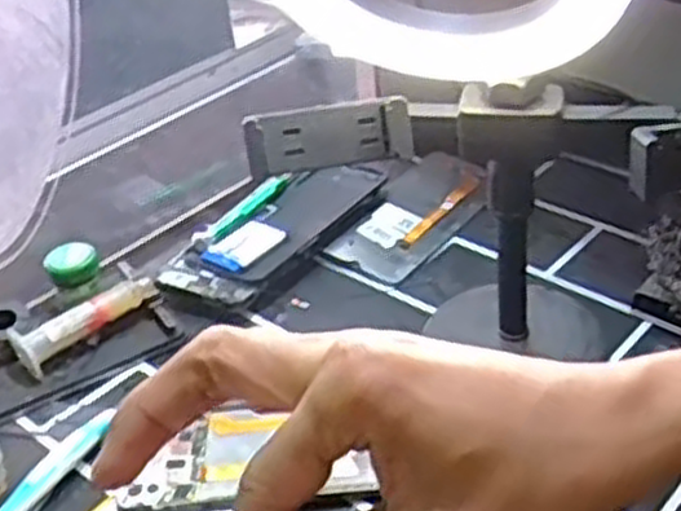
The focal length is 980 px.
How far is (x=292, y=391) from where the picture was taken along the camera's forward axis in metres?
0.281

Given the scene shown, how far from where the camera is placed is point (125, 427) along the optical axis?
0.948 ft

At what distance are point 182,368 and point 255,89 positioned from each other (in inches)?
21.86

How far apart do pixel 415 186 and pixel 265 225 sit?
0.115m

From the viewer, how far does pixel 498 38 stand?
0.418 meters

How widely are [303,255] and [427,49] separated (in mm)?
239

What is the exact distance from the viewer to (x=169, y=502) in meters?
0.497

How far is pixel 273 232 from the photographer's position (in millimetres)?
661

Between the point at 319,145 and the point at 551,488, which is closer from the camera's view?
the point at 551,488

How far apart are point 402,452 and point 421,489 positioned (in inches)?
0.41

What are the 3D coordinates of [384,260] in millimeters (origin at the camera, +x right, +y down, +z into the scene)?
(29, 3, 651)

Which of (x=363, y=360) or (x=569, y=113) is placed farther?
(x=569, y=113)

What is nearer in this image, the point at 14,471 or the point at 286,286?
the point at 14,471

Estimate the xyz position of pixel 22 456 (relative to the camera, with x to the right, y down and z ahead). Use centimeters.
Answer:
(-17.2, 10.9, 55.1)

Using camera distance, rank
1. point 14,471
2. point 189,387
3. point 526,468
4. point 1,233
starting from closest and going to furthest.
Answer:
point 526,468 < point 189,387 < point 14,471 < point 1,233

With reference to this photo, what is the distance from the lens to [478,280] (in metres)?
0.635

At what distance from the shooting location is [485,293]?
1.912ft

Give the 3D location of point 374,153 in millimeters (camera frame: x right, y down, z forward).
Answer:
(16, -49, 469)

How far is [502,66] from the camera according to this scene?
42.9cm

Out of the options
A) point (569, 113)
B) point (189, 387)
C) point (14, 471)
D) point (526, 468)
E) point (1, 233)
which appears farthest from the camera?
point (1, 233)

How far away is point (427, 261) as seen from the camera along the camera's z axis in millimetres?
652

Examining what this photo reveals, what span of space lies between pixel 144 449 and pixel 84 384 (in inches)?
12.29

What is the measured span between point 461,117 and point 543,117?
3.9cm
